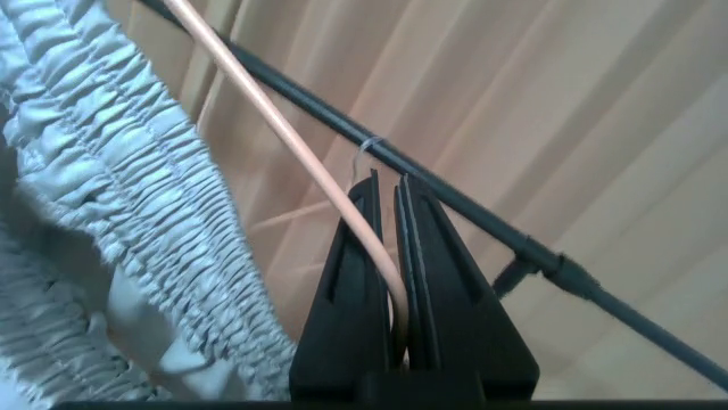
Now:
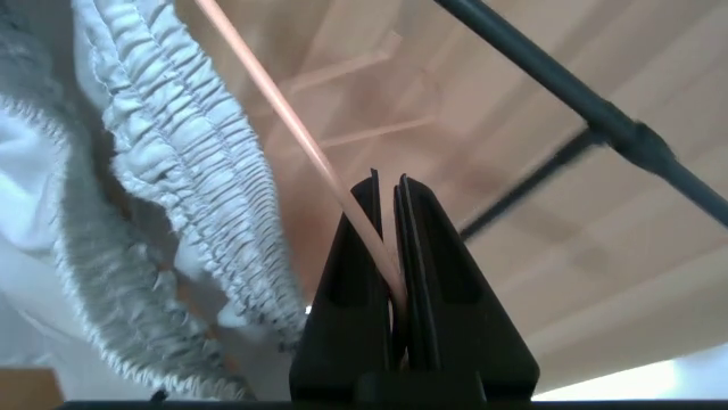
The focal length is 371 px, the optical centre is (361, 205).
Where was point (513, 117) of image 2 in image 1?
[486, 246]
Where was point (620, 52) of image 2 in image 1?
[569, 188]
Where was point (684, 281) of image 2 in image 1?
out of view
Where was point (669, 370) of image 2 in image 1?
out of view
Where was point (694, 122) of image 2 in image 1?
[657, 248]
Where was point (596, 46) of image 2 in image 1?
[547, 183]
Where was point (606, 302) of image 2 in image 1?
out of view
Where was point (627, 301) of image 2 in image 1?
out of view
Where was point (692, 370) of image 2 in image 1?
out of view
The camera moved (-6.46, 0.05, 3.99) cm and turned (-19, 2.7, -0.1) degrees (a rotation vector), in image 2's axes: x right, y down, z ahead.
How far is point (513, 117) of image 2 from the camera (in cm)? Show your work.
In image 1: (486, 246)
Lens distortion: small
Without the rotation = (486, 246) rotated by (19, -2.7, 0.1) degrees = (469, 122)
Parallax in x = 469 - 513 = -44 px
Pixels from centre = 469 - 361 = 108 px
Depth = (focal length · move right - pixels from centre · move ahead) / parallax = (371 · (-6.46) - 108 · 3.99) / (-44) = (-2396.66 - 430.92) / (-44) = -2827.58 / (-44) = 64.3 cm
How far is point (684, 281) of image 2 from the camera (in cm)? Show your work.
In image 1: out of view, so can't triangulate
Depth ≈ 63.9 cm
